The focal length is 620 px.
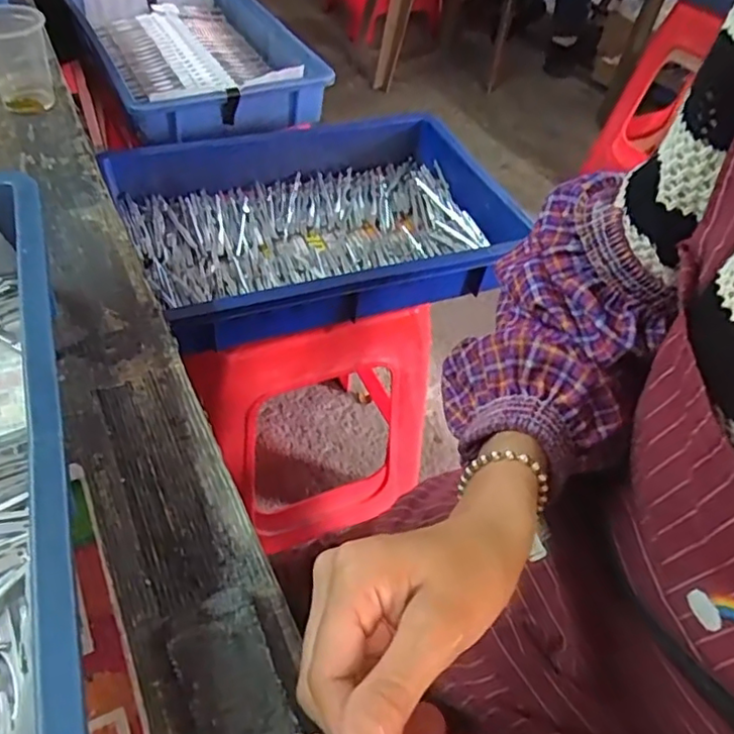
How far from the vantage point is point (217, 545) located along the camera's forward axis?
0.319 metres

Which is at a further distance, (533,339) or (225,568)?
(533,339)

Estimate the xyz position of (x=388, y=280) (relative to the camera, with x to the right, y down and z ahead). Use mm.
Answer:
(19, -85, 613)

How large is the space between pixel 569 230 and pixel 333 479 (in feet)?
2.486

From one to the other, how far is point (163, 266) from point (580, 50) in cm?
191.2

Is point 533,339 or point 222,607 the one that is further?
point 533,339

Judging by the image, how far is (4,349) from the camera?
37.3cm

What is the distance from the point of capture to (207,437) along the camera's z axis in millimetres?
362

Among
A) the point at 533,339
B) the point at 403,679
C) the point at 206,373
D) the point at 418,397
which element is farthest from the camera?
the point at 418,397

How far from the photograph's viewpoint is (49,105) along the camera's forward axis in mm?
566

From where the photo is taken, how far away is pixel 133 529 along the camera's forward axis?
0.319 m

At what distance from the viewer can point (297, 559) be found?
1.671ft

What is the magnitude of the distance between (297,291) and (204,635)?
36.1cm

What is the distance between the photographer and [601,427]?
348mm

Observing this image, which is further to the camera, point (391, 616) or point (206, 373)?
point (206, 373)

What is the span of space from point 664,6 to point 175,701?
1.888 metres

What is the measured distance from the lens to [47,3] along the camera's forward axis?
95.1 cm

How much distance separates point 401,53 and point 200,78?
3.926ft

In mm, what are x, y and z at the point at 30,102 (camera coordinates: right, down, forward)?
(-314, -246, 561)

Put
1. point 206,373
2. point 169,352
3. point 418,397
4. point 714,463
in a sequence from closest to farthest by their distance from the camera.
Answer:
point 714,463 → point 169,352 → point 206,373 → point 418,397

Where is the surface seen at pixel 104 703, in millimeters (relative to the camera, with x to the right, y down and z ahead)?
(-115, 146, 265)

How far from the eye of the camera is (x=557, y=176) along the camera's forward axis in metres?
1.779

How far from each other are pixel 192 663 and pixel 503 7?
2.310 meters
